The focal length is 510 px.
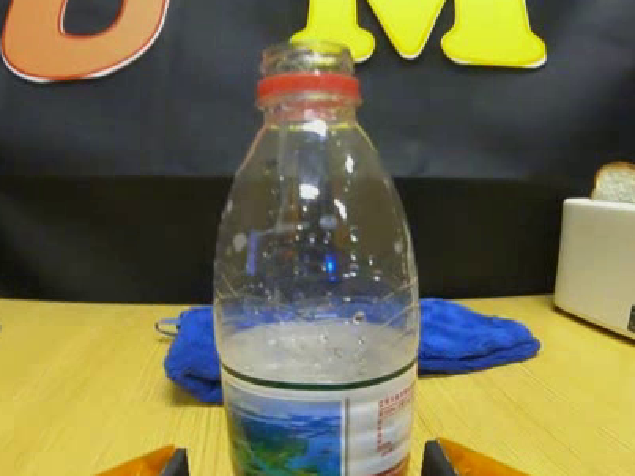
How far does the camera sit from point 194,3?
0.57 meters

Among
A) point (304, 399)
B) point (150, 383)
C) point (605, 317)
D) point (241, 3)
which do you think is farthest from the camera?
point (241, 3)

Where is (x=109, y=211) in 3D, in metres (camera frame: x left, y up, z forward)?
(0.256, 0.037, 0.583)

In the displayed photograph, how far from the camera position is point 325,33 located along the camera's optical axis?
56.8cm

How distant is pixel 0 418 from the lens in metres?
0.27

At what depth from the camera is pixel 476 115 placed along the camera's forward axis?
57.8cm

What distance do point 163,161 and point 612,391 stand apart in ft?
1.76

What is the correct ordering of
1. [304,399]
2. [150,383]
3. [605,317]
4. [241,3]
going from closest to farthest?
[304,399]
[150,383]
[605,317]
[241,3]

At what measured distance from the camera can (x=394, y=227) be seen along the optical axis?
5.28 inches

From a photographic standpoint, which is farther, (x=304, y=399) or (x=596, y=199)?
(x=596, y=199)

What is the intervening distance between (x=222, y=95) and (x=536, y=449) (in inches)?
20.62

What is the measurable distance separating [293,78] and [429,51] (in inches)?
20.15

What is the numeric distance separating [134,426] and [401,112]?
47.1 centimetres

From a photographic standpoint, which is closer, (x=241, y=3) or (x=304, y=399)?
(x=304, y=399)

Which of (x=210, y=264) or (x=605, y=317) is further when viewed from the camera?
(x=210, y=264)

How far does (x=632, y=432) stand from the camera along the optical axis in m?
0.26

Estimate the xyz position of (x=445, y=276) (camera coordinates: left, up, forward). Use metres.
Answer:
(-0.159, -0.054, 0.612)

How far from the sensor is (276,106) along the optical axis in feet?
0.44

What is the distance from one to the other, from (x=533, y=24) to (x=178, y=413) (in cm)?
64.6

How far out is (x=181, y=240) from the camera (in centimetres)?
59.0

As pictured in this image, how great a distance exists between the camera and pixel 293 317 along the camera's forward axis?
0.408 feet

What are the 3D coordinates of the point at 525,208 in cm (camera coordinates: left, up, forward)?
(-26.2, 4.3, 59.7)

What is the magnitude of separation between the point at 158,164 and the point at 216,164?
0.07 metres
